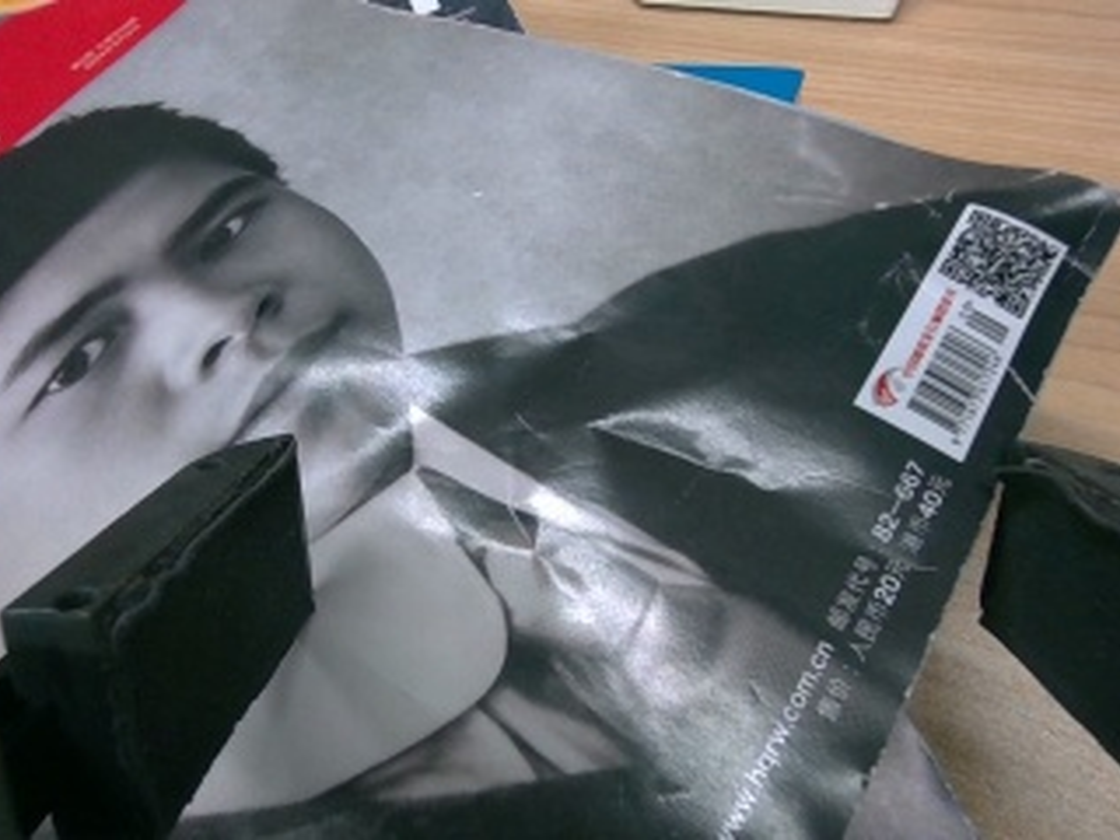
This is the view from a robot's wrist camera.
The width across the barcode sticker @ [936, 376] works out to 0.014 meters.
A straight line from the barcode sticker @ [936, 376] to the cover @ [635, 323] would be 0.041 meters long.
